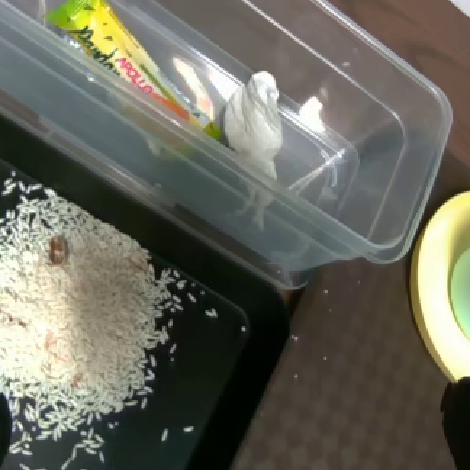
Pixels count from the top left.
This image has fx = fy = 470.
fingertip-to-tissue at x=253, y=116 distance: 27.4cm
distance, fingertips to the wrapper at x=110, y=44: 30.8cm
